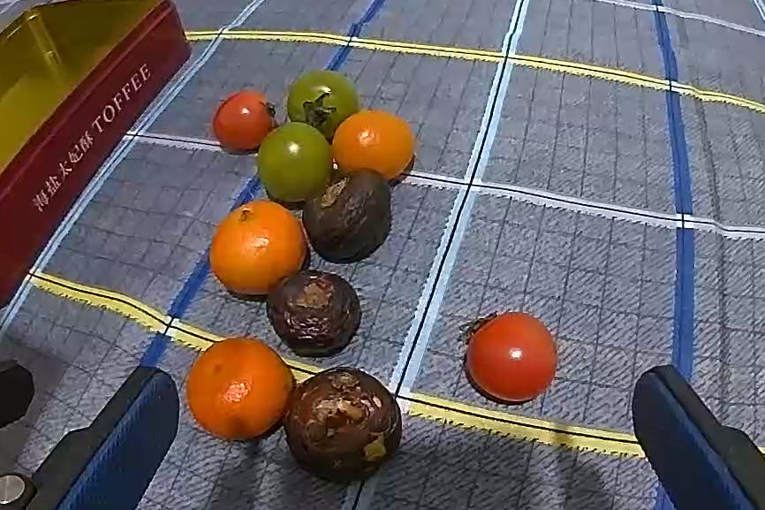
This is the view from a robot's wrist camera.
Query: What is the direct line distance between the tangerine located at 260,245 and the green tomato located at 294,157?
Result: 5.0 centimetres
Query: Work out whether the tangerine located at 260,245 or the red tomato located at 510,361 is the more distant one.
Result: The tangerine
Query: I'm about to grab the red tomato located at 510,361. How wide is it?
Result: 3.0 centimetres
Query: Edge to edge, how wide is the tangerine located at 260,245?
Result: 4.0 centimetres
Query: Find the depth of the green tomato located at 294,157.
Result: 23.7 centimetres
